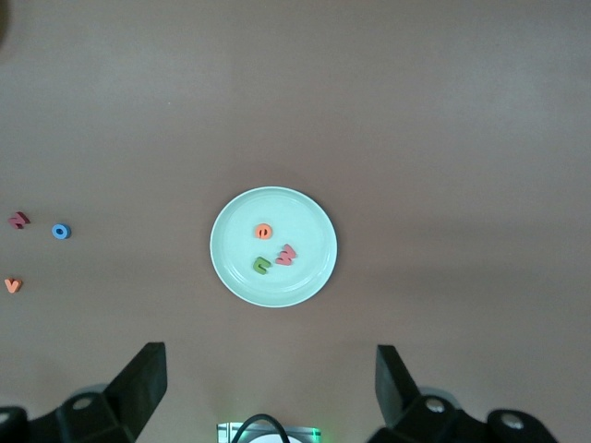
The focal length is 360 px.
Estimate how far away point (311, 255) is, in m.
0.58
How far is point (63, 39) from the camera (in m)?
0.51
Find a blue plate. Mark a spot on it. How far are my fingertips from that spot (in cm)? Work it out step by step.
Where the fingertips would meet: at (274, 353), depth ≈ 16.4 cm
Blue plate: at (300, 225), depth ≈ 56.6 cm
Ahead = object depth − fingertip depth = 56.6 − 16.4 = 40.2 cm
Right of the fingertips ≈ 1.5 cm
Down from the fingertips ≈ -5.6 cm
Total distance = √(ahead² + right² + down²) = √(40.2² + 1.5² + (-5.6)²) = 40.6 cm
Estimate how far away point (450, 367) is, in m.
0.62
